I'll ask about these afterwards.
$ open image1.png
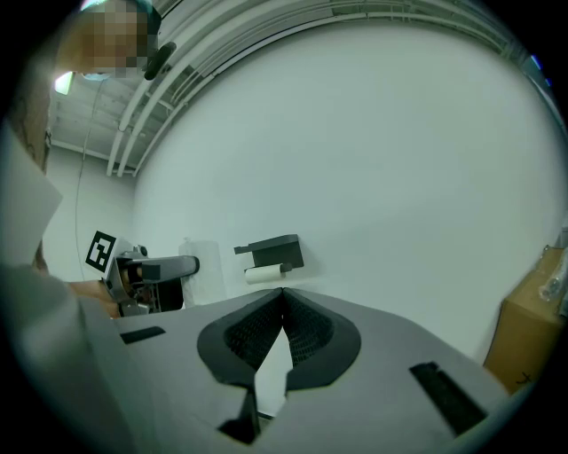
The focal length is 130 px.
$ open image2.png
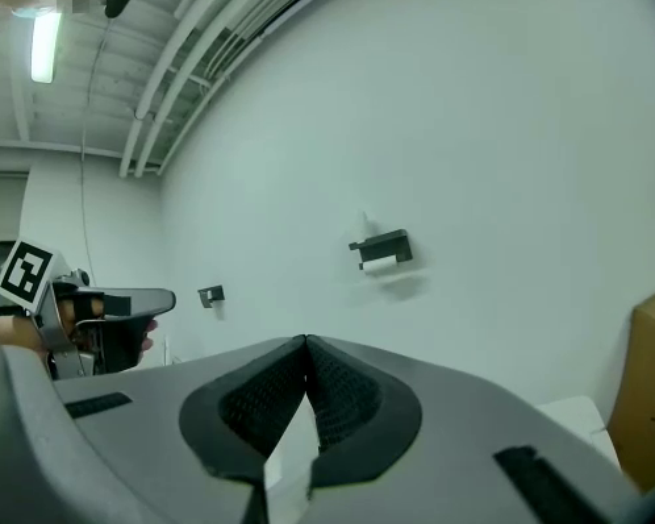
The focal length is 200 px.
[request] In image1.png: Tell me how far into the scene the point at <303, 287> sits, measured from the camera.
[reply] 37.3cm
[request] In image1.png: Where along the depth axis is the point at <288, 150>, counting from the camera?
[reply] 43.2cm
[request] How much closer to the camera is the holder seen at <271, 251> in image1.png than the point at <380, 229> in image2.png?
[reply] 26.2cm
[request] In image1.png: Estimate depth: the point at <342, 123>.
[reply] 36.8cm
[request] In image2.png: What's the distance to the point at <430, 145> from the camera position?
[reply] 55.5cm
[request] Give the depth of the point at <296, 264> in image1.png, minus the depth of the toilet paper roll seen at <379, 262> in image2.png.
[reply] -21.1cm
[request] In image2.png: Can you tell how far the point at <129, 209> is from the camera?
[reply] 152.8cm
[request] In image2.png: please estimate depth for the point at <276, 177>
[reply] 88.6cm
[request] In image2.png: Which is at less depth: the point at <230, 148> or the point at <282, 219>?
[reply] the point at <282, 219>
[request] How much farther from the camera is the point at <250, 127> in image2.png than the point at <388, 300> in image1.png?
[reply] 67.7cm
